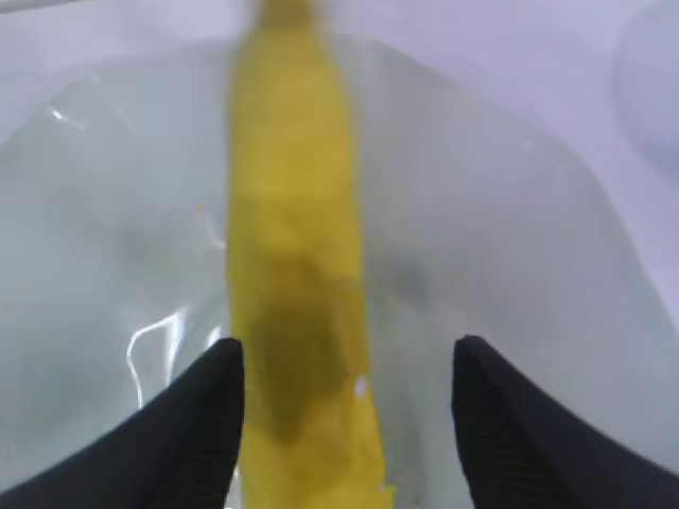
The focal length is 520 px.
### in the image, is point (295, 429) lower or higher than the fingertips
lower

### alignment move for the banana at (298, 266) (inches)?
0.7 in left and 0.1 in up

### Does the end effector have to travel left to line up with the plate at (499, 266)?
no

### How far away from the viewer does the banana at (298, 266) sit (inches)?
approx. 6.8 in

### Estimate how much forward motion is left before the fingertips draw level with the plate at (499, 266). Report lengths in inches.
approx. 3.4 in

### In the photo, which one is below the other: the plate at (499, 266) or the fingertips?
the fingertips

